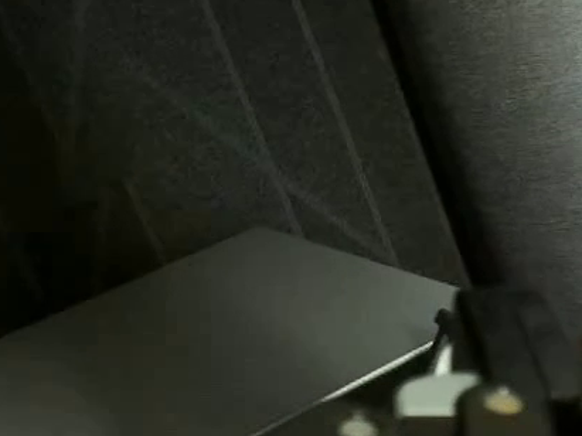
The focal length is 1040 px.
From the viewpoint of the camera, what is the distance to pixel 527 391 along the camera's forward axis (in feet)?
0.432

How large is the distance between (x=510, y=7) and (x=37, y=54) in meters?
0.473

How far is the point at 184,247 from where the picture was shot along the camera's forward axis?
1147 millimetres

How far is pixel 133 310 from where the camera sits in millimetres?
1019

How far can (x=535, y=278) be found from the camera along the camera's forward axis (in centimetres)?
110.6

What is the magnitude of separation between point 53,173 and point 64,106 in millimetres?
70

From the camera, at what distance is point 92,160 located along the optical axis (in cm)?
110.0

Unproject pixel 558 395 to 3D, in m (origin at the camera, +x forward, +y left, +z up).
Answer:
(0.133, -0.035, -0.023)

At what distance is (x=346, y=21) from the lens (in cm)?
118.9

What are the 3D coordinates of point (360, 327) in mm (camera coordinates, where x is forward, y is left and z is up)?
(791, -53, -84)

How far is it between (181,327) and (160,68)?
0.323 metres

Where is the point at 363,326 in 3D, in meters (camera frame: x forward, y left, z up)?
(0.789, -0.055, -0.083)

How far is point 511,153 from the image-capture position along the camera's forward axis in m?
1.047

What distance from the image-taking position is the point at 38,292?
1095 mm

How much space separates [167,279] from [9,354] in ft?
0.582

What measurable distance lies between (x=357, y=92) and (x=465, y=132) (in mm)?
160

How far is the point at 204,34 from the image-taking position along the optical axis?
112.8cm

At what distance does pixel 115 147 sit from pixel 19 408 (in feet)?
1.123
